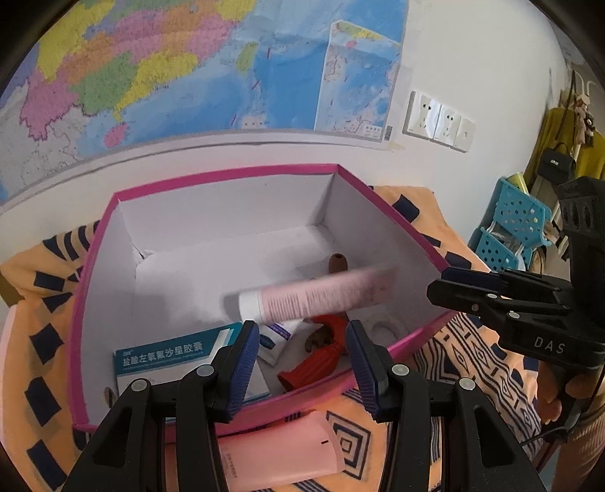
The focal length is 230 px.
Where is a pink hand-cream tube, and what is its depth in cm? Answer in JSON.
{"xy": [362, 287], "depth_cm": 21.2}
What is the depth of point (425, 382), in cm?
6.6
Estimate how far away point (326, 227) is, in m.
0.356
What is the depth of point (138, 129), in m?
0.194
